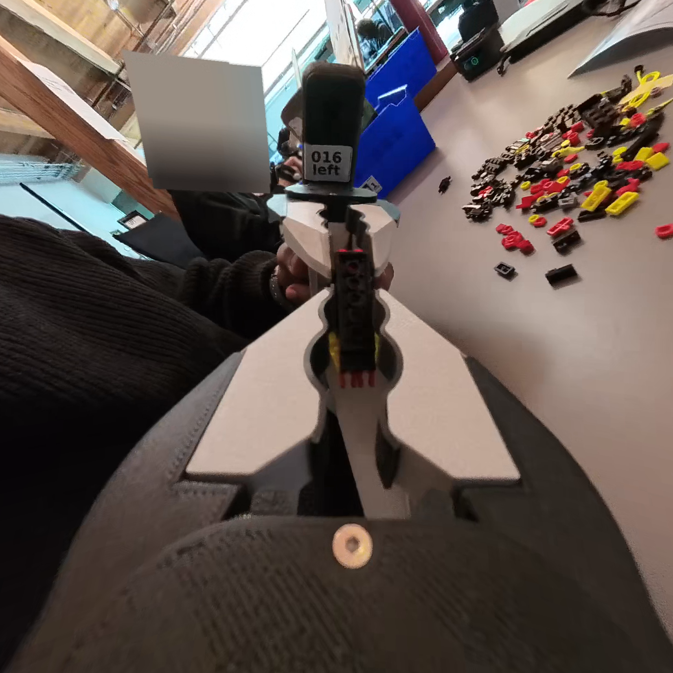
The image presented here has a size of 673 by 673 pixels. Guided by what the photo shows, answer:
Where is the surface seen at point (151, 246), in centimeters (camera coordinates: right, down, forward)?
(-63.0, -31.7, 115.6)

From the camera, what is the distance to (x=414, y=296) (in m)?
0.31

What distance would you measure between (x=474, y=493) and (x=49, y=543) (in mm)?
210

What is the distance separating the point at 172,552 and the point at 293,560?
1.8cm

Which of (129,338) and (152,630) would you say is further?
(129,338)

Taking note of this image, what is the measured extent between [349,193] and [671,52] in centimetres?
30.0

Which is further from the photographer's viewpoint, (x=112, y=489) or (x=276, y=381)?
(x=276, y=381)

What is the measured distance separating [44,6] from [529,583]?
18.057ft

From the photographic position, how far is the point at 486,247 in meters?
0.28

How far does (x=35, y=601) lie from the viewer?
0.521 feet

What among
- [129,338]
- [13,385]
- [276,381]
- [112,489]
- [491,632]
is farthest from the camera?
[129,338]

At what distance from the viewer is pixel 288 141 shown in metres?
1.00

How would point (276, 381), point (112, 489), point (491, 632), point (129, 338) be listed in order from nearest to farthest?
point (491, 632) < point (112, 489) < point (276, 381) < point (129, 338)

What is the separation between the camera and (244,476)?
6.6 cm

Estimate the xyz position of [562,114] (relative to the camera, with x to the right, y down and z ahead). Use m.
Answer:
(0.227, -0.222, 0.302)

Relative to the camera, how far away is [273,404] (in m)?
0.08

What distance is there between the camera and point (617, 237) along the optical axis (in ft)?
0.62

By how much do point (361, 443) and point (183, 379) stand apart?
6.03 inches

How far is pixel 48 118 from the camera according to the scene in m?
1.54

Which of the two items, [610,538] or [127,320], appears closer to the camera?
[610,538]

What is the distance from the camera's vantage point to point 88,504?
19.1 centimetres

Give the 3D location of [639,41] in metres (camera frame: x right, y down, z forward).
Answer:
(0.297, -0.289, 0.287)
